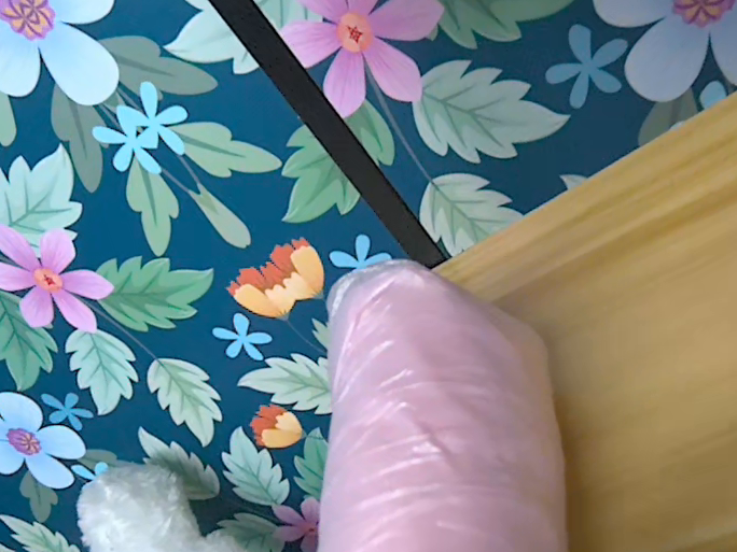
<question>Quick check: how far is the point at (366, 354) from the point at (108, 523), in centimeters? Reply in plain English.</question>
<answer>Straight-line distance, the point at (366, 354) to the point at (108, 523): 36 cm.</answer>
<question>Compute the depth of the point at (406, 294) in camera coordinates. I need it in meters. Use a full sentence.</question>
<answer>Seen from the camera, the point at (406, 294) lies at a depth of 0.18 m.</answer>
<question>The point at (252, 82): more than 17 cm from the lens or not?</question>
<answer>yes</answer>
